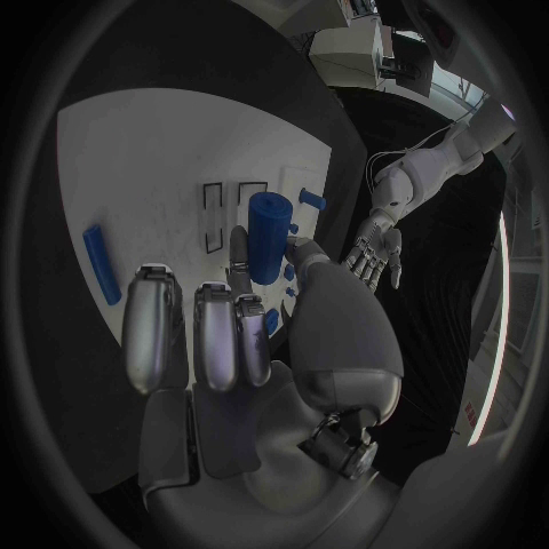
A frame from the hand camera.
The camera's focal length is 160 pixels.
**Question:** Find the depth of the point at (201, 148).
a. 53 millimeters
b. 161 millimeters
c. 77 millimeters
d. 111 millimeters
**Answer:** d. 111 millimeters

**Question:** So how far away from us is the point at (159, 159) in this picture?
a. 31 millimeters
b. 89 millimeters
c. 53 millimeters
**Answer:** b. 89 millimeters

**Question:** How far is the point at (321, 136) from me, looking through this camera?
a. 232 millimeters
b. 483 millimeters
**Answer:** a. 232 millimeters

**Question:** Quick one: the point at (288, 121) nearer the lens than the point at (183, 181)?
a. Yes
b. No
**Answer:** b. No

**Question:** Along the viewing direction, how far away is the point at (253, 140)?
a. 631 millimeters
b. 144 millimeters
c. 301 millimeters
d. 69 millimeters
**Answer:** b. 144 millimeters

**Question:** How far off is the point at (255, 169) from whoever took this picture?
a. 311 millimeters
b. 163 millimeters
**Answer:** b. 163 millimeters

